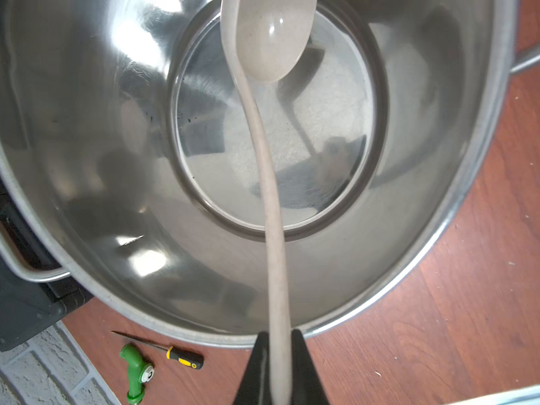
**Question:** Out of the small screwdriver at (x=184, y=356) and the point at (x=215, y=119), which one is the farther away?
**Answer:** small screwdriver at (x=184, y=356)

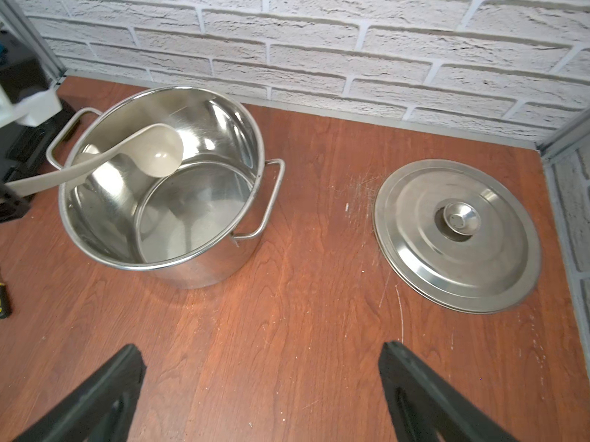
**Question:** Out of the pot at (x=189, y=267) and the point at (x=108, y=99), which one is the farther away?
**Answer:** point at (x=108, y=99)

